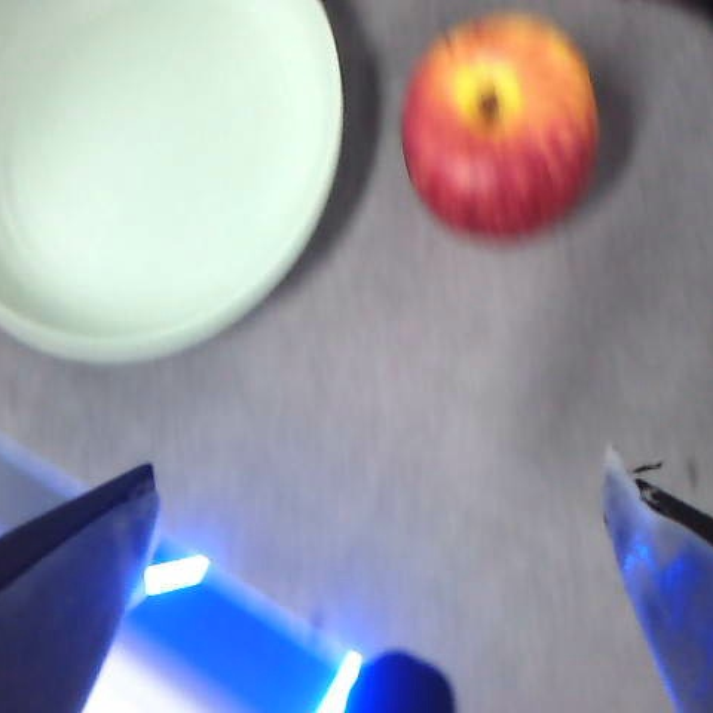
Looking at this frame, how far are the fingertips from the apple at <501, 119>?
roughly 150 mm
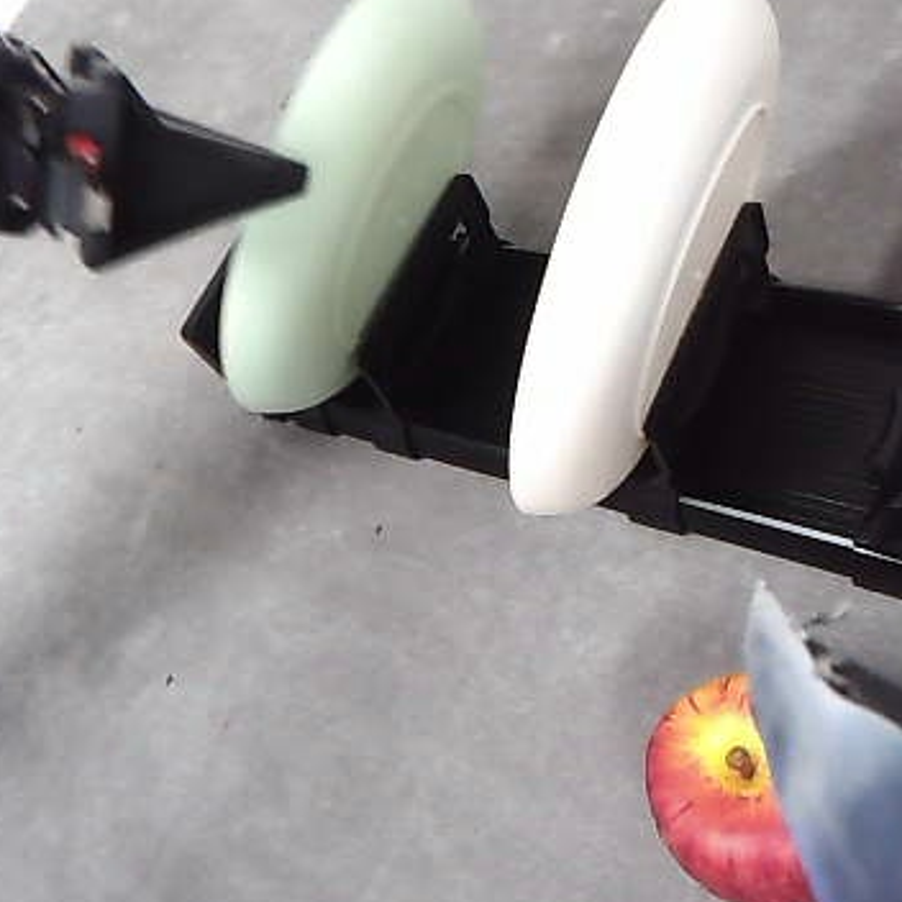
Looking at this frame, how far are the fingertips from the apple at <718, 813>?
roughly 258 mm
